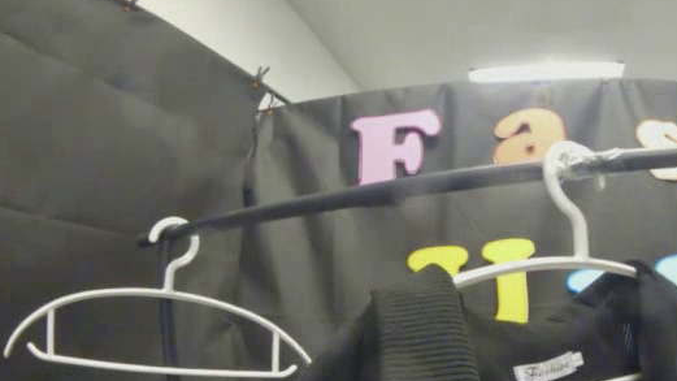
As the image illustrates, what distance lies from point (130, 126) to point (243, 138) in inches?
18.67

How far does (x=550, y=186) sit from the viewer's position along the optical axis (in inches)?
10.53

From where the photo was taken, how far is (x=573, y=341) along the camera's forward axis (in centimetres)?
24.3

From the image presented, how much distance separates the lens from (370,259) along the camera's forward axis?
1131mm

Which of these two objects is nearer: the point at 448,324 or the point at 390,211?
the point at 448,324

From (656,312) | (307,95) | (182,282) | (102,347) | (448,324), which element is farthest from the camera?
(307,95)

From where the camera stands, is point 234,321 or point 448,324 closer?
point 448,324

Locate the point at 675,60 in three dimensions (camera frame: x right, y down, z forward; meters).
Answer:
(2.183, -1.172, 2.058)

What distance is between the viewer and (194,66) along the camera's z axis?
1359 mm

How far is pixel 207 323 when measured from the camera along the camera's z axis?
1.072 meters

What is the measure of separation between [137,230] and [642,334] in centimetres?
106.7

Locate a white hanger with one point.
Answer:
[580,241]

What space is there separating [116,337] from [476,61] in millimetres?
2850

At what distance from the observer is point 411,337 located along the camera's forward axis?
17.5 centimetres

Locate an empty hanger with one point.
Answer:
(155, 329)

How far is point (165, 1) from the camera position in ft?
4.895

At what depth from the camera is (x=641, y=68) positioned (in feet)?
7.474

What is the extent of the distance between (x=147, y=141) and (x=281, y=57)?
1351 millimetres

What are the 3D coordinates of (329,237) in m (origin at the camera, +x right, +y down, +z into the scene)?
(-0.029, 0.153, 1.214)
